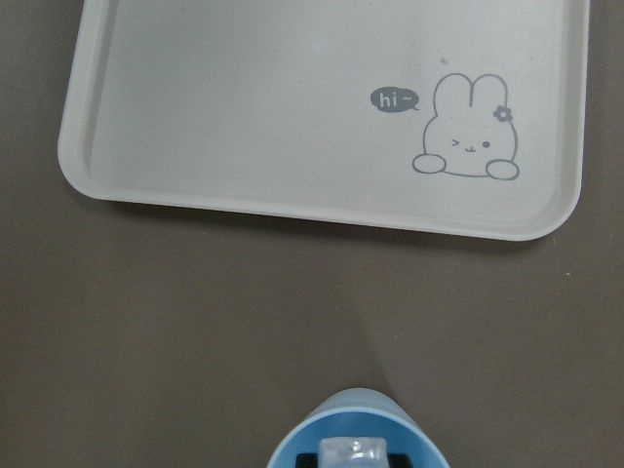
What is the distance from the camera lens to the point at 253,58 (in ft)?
0.93

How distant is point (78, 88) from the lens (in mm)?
288

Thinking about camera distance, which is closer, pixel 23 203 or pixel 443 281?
pixel 443 281

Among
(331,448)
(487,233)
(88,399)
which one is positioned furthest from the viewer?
(88,399)

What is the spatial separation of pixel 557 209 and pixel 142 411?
263 millimetres

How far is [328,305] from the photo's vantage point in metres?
0.26

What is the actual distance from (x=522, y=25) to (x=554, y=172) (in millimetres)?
91

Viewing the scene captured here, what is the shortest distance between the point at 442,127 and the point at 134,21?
0.21 m

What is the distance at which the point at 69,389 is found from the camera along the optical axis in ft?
0.89

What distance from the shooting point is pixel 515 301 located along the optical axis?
0.821 ft

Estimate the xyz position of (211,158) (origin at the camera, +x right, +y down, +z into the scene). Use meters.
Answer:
(-0.063, -0.046, 0.278)

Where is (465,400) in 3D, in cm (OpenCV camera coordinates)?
(8.3, 9.2, 24.7)

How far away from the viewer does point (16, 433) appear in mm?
270

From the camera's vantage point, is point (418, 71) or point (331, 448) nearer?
point (331, 448)

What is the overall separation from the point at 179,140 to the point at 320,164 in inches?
3.53

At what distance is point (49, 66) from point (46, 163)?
66 millimetres

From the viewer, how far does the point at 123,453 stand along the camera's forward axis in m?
0.26

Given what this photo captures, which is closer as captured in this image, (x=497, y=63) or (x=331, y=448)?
(x=331, y=448)

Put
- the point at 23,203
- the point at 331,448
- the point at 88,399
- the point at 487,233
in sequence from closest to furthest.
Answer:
the point at 331,448 < the point at 487,233 < the point at 88,399 < the point at 23,203

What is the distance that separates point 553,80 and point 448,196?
9.2cm

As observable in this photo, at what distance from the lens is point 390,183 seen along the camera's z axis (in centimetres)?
26.4

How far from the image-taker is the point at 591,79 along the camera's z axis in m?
0.26

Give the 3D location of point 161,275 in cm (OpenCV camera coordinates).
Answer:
(-9.2, 2.6, 27.3)
